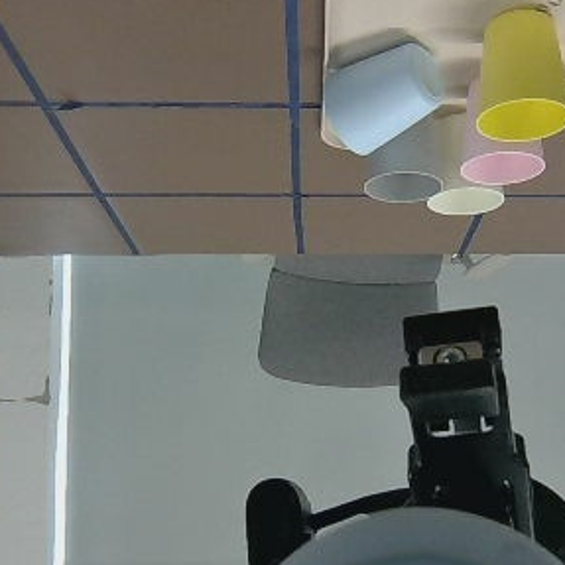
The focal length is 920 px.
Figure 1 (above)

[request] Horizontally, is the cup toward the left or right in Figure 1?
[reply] Right.
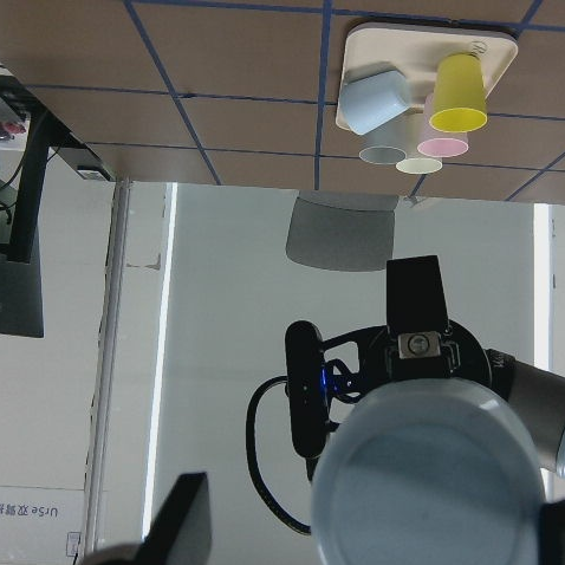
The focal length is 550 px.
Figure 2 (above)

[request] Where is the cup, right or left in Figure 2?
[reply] Right.
